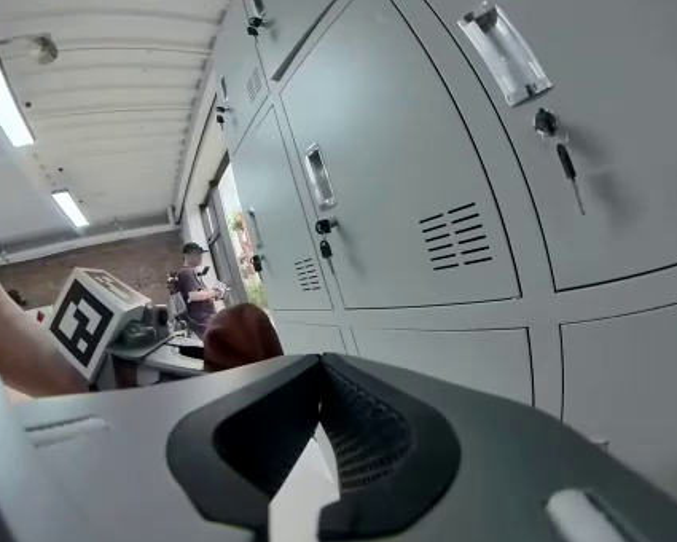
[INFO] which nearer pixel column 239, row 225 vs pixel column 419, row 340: pixel column 419, row 340
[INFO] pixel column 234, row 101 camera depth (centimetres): 51.0
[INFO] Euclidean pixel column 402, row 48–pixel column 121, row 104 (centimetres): 254.2
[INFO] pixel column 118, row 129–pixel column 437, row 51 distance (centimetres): 287.7
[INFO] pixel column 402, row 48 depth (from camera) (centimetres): 19.9
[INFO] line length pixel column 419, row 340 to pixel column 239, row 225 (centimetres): 280.6
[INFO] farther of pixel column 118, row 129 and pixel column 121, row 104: pixel column 118, row 129
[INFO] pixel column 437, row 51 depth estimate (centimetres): 17.7
